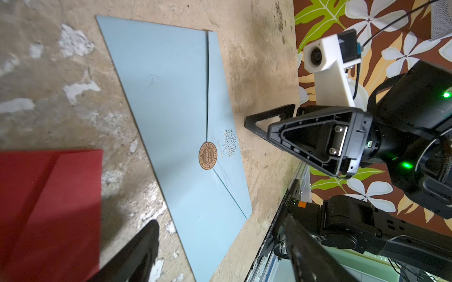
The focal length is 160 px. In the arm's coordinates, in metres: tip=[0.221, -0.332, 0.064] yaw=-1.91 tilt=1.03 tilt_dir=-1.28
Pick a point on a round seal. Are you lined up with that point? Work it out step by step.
Round seal: pixel (207, 151)
Where the gripper would land if it went straight down: (171, 208)
Error right in the picture ≈ 0.041 m
Error up in the picture ≈ 0.042 m
Picture right, in the arm's axes = (cos(yaw), sin(yaw)) = (cos(-1.91), sin(-1.91)) = (-0.333, -0.943)
Picture up, in the arm's axes = (-sin(yaw), cos(yaw)) = (0.943, -0.333)
Move = error right × picture right + error up × picture up = 0.041 × (-0.333, -0.943) + 0.042 × (0.943, -0.333) = (0.026, -0.053) m
Goal = tip + move = (0.221, -0.332) + (0.026, -0.053) = (0.247, -0.385) m
Length of the move = √(0.026² + (-0.053)²) = 0.059 m
Lined up (within 0.02 m)? 0.059 ≥ 0.02, so no
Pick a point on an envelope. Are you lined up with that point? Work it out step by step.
Envelope: pixel (168, 63)
Where the gripper would land if it went straight down: (171, 208)
Error right in the picture ≈ -0.008 m
Error up in the picture ≈ 0.109 m
Picture right, in the arm's axes = (cos(yaw), sin(yaw)) = (cos(-1.91), sin(-1.91)) = (-0.333, -0.943)
Picture up, in the arm's axes = (-sin(yaw), cos(yaw)) = (0.943, -0.333)
Move = error right × picture right + error up × picture up = -0.008 × (-0.333, -0.943) + 0.109 × (0.943, -0.333) = (0.105, -0.029) m
Goal = tip + move = (0.221, -0.332) + (0.105, -0.029) = (0.326, -0.361) m
Length of the move = √(0.105² + (-0.029)²) = 0.109 m
Lined up (within 0.02 m)? 0.109 ≥ 0.02, so no
